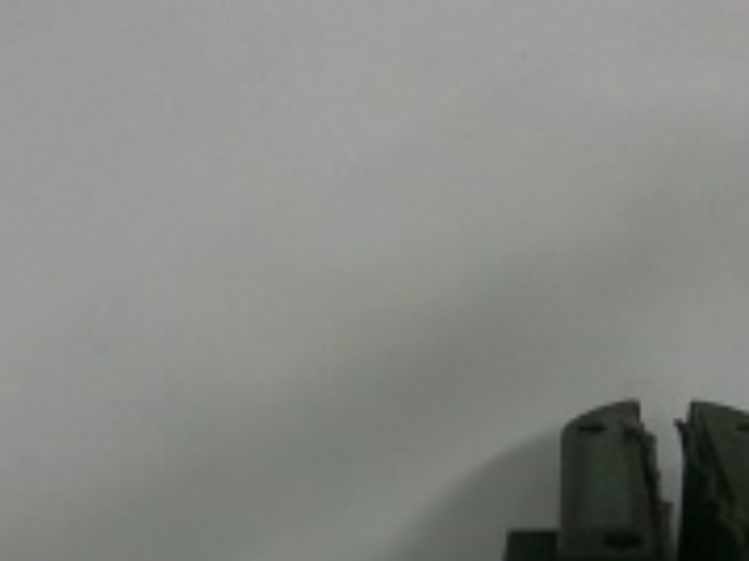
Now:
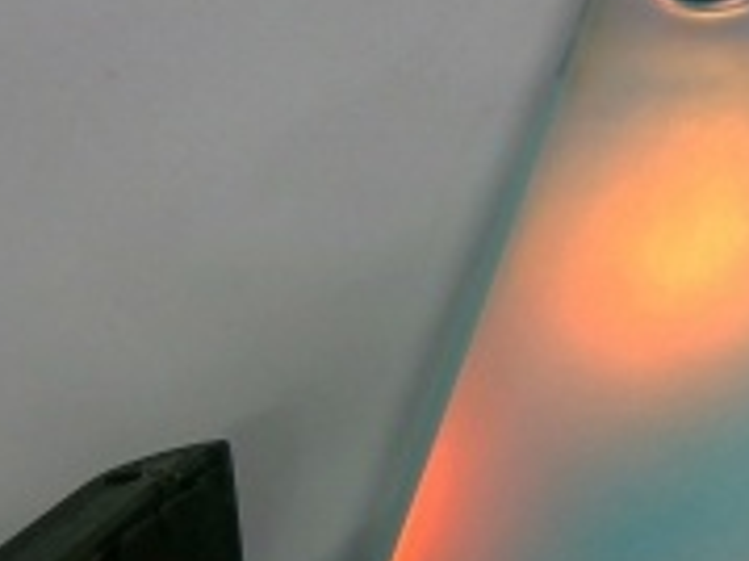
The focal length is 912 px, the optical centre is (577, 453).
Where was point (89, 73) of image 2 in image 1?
[507, 52]
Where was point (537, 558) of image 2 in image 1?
out of view
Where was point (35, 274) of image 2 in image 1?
[455, 235]
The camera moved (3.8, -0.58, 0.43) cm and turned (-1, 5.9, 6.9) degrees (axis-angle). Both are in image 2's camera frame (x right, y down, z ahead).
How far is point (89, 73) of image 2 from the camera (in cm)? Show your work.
In image 1: (507, 52)
Lens distortion: small
Without the rotation = (507, 52) rotated by (1, -5.9, -6.9) degrees = (361, 44)
Shift in x = 361 − 89 = 272 px
Pixels from centre = 361 − 577 = -216 px
Depth = (focal length × move right − pixels from centre × move ahead) / shift = (912 × 3.8 − (-216) × 0.43) / 272 = (3465.6 − (-92.88)) / 272 = 3558.48 / 272 = 13.1 cm
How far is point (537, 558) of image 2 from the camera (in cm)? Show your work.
In image 1: out of view, so can't triangulate
Depth ≈ 10.8 cm
